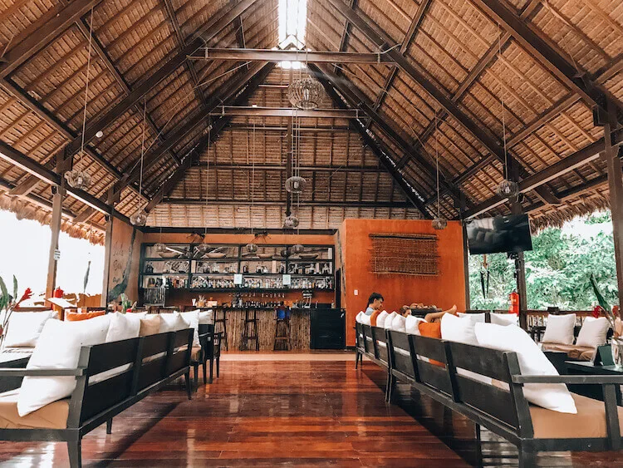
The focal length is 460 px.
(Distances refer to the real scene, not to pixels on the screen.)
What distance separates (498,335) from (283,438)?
1648 mm

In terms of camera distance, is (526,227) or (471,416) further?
(526,227)

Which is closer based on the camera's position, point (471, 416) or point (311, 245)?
point (471, 416)

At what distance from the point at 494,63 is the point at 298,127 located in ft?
18.9

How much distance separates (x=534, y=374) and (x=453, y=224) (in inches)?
372

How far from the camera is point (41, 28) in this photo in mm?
5703

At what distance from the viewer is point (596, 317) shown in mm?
5758

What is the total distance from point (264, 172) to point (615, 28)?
906 centimetres

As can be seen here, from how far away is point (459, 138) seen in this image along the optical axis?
9.48m

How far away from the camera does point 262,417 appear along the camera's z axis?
376 cm

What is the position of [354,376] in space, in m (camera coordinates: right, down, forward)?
(0.57, 1.88, 6.07)

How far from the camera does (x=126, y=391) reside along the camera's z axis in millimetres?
3049

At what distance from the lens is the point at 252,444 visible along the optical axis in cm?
302

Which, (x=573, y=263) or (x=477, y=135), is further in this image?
(x=573, y=263)

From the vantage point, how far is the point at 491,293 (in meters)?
16.2

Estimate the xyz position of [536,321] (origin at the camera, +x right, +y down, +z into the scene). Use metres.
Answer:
(4.40, 1.71, 8.98)

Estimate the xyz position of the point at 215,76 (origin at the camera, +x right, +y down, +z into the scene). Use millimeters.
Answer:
(-2071, -3406, 9898)

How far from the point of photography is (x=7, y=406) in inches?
92.8

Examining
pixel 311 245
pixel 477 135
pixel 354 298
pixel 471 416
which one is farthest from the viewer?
pixel 311 245

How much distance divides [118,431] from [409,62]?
24.7 ft

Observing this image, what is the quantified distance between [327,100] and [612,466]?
1076 centimetres

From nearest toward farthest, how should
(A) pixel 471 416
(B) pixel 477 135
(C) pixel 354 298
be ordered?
(A) pixel 471 416
(B) pixel 477 135
(C) pixel 354 298

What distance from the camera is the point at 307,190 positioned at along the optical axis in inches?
527
